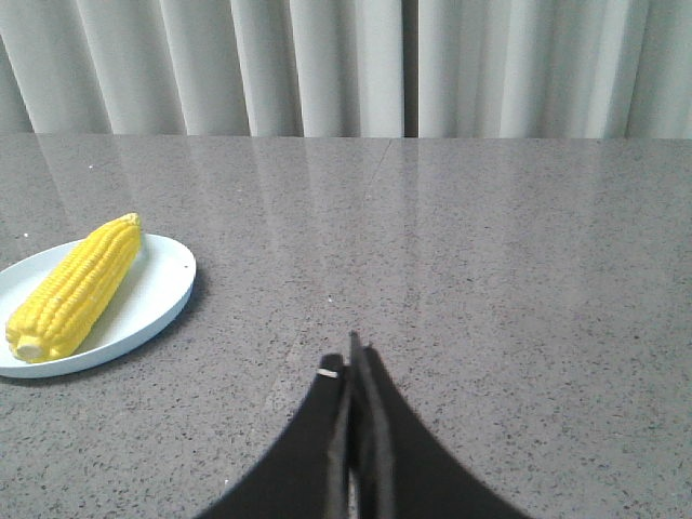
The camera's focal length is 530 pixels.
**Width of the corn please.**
Maybe 1.9 in.

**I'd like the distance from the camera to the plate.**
About 18.0 in from the camera.

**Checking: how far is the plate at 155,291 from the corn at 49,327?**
Estimated: 3.9 in.

